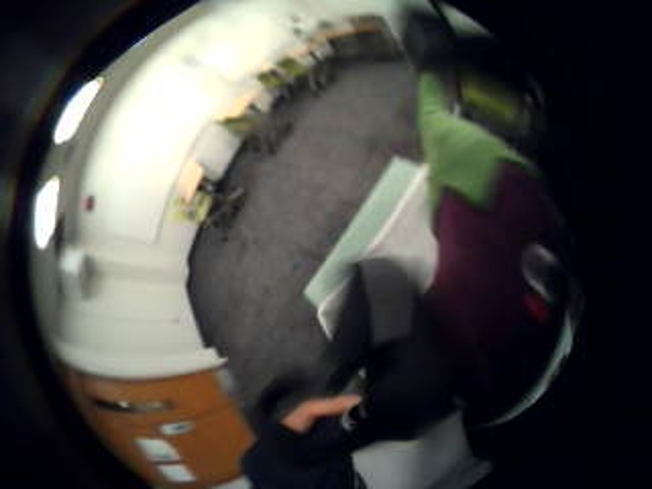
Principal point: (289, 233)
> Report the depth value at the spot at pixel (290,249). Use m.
It's about 1.407 meters away.
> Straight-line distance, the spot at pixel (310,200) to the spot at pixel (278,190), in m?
0.448 meters or so.
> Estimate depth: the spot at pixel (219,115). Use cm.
Roughly 175.4 centimeters from the viewpoint.
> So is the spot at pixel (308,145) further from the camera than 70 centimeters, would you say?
Yep.
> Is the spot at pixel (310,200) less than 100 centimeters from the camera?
Nope.
